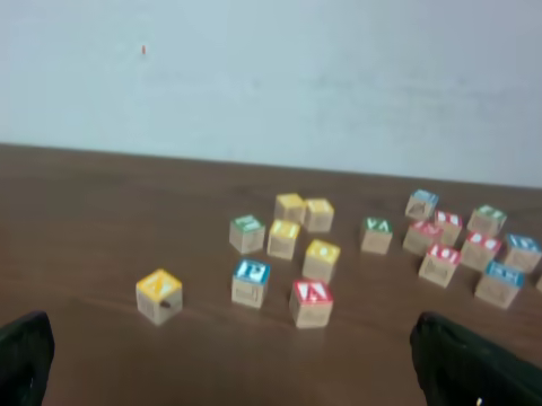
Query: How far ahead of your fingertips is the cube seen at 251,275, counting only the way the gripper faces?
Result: roughly 204mm
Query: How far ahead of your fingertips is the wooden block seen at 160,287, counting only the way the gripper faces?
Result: roughly 185mm
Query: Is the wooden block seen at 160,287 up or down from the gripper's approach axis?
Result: down
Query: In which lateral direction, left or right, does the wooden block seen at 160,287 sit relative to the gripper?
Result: left
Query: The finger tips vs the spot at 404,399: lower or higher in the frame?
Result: higher
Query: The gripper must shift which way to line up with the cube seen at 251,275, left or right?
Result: right
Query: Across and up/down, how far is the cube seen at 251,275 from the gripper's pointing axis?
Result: right: 20mm, down: 137mm
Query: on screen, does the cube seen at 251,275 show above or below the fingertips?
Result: above
